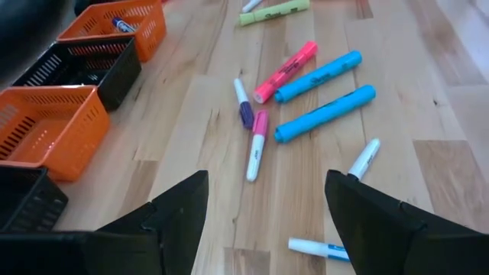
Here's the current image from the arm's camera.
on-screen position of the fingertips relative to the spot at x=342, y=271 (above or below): above
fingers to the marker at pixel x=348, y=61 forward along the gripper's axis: 22cm
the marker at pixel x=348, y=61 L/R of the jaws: right
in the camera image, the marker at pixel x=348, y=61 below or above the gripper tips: above
